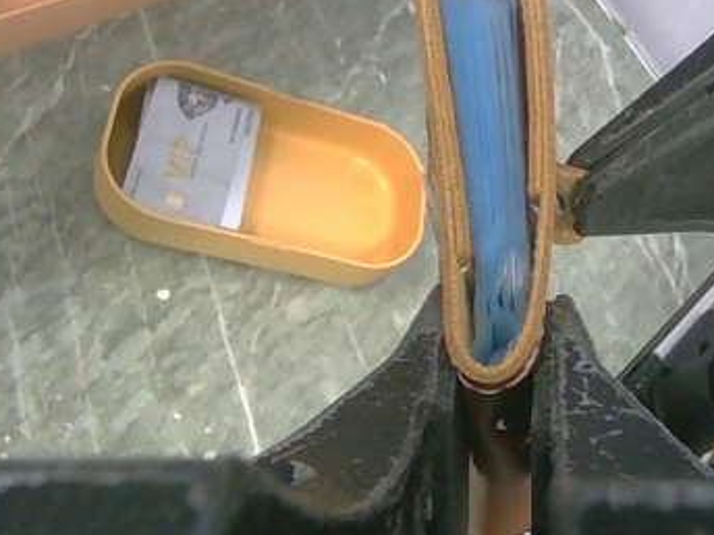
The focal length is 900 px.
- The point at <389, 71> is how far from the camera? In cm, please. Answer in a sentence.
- The z-distance from the camera to the point at <389, 71> is 66.0 cm.
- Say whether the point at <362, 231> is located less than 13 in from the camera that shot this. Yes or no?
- No.
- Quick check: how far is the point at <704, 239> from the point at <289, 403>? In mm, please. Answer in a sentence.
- The 3D distance between the point at <704, 239> and the point at <289, 403> comes to 399 mm.
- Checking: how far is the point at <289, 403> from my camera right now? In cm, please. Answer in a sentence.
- Seen from the camera, the point at <289, 403> lies at a depth of 54.6 cm.
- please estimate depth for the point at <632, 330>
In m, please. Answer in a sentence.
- The camera is separated from the point at <632, 330> by 0.669 m.
